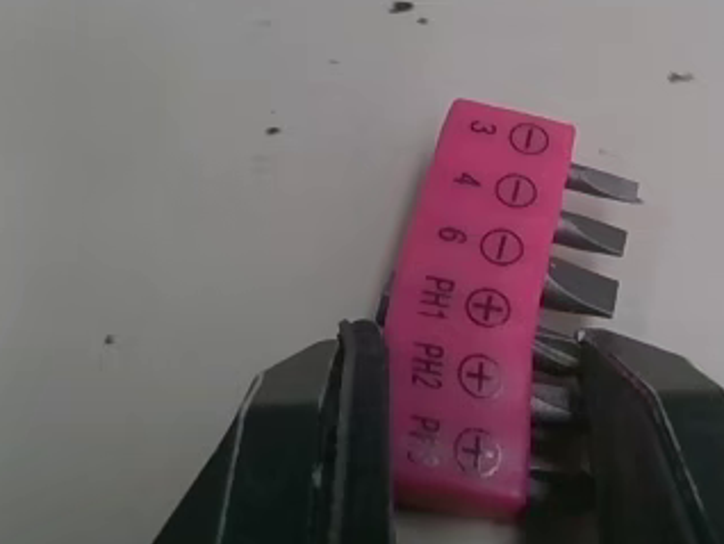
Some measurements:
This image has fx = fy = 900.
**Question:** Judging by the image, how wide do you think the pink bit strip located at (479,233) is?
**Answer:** 0.6 in

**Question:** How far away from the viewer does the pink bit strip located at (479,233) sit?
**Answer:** 4.0 in

